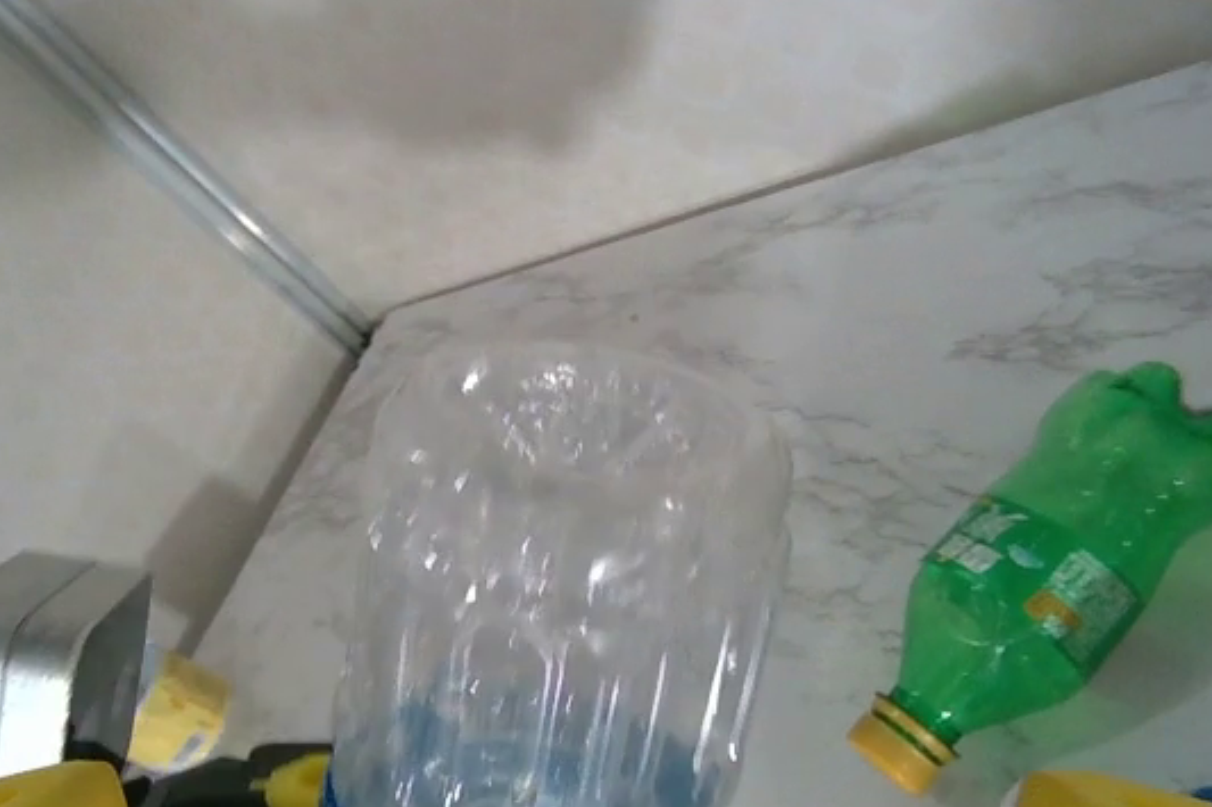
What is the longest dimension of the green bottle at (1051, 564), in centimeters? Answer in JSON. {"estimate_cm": 15.1}
